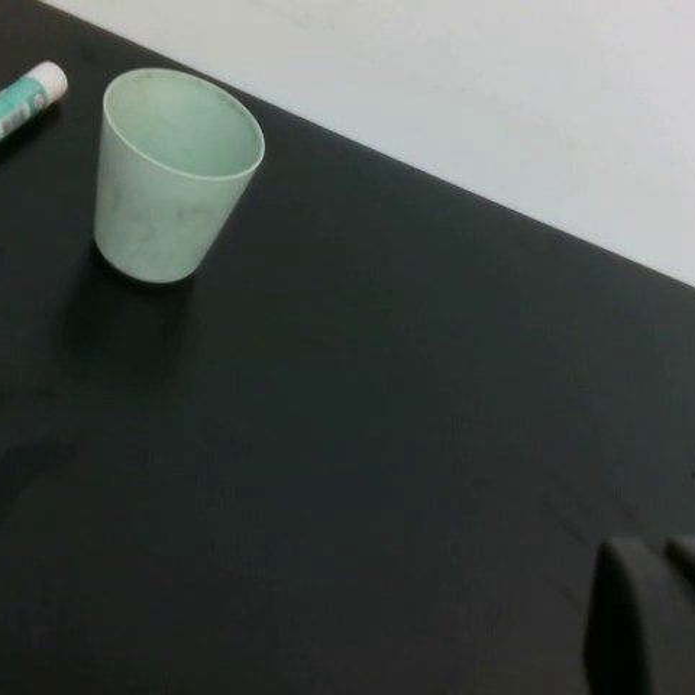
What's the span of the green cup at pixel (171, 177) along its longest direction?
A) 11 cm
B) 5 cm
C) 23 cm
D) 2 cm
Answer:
A)
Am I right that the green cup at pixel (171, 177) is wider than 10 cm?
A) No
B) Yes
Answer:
A)
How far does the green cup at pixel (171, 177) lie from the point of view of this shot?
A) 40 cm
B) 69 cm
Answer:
A)
